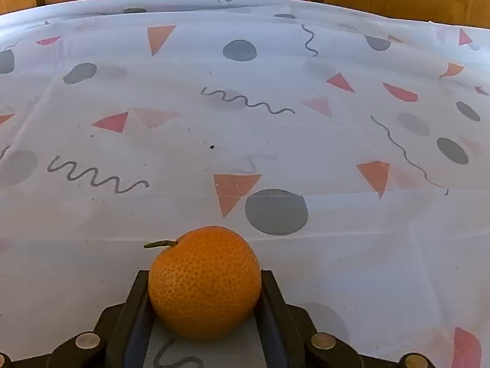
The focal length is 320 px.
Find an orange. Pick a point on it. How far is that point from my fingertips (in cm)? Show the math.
Where the fingertips would meet: at (206, 282), depth ≈ 12.9 cm
Orange: at (203, 288), depth ≈ 9.2 cm
Ahead = object depth − fingertip depth = 9.2 − 12.9 = -3.7 cm
Right of the fingertips ≈ -0.1 cm
Down from the fingertips ≈ -0.9 cm
Distance = √(ahead² + right² + down²) = √((-3.7)² + (-0.1)² + (-0.9)²) = 3.8 cm
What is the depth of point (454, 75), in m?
0.253
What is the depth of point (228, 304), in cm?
9.2
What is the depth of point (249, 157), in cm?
17.7
